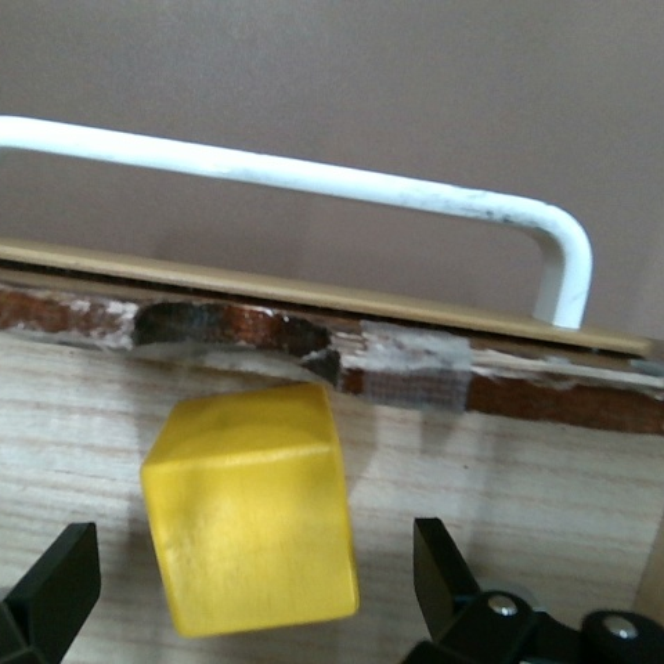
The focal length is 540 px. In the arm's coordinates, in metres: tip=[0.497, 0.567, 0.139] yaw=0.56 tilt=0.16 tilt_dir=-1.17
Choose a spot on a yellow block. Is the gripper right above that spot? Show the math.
Yellow block: pixel (251, 506)
Where the gripper would land: (257, 529)
Gap right in the picture: about 0.002 m
Gap up in the picture: about 0.028 m
Picture right, in the arm's axes = (cos(yaw), sin(yaw)) = (cos(0.56), sin(0.56)) = (0.847, 0.531)
Picture up, in the arm's axes = (-sin(yaw), cos(yaw)) = (-0.531, 0.847)
Move = gap right * picture right + gap up * picture up = 0.002 * (0.847, 0.531) + 0.028 * (-0.531, 0.847) = (-0.013, 0.025) m
New position = tip + move = (0.497, 0.567) + (-0.013, 0.025) = (0.484, 0.592) m
Length of the move = sqrt((-0.013)^2 + 0.025^2) = 0.028 m
Lined up (within 0.02 m)? 0.028 >= 0.02, so no
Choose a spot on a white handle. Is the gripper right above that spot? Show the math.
White handle: pixel (248, 174)
Where the gripper would land: (257, 529)
Gap right in the picture: about 0.002 m
Gap up in the picture: about 0.104 m
Picture right, in the arm's axes = (cos(yaw), sin(yaw)) = (cos(0.56), sin(0.56)) = (0.847, 0.531)
Picture up, in the arm's axes = (-sin(yaw), cos(yaw)) = (-0.531, 0.847)
Move = gap right * picture right + gap up * picture up = 0.002 * (0.847, 0.531) + 0.104 * (-0.531, 0.847) = (-0.054, 0.089) m
New position = tip + move = (0.497, 0.567) + (-0.054, 0.089) = (0.443, 0.656) m
Length of the move = sqrt((-0.054)^2 + 0.089^2) = 0.104 m
Lined up (within 0.02 m)? 0.104 >= 0.02, so no
